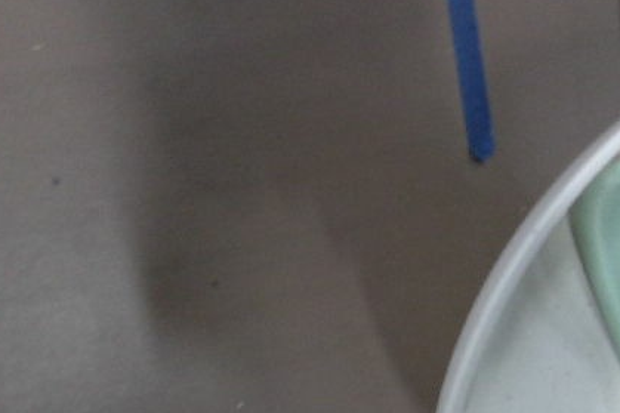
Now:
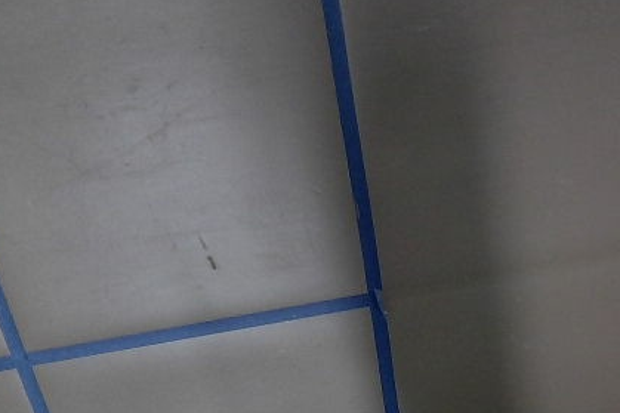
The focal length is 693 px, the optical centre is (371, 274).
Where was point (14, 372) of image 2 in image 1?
out of view
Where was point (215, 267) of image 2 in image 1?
out of view
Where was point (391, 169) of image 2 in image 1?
out of view
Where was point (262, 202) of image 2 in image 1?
out of view
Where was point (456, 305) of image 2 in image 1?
out of view
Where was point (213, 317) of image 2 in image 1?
out of view
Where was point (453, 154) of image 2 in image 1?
out of view
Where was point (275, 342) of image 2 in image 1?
out of view
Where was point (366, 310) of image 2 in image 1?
out of view
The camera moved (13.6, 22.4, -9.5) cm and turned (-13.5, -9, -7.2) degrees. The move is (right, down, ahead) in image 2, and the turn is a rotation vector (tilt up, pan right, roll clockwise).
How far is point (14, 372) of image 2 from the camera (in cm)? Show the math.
In image 1: out of view, so can't triangulate
Estimated depth ≈ 47.8 cm
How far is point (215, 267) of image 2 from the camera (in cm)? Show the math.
In image 1: out of view, so can't triangulate
Estimated depth ≈ 46.1 cm
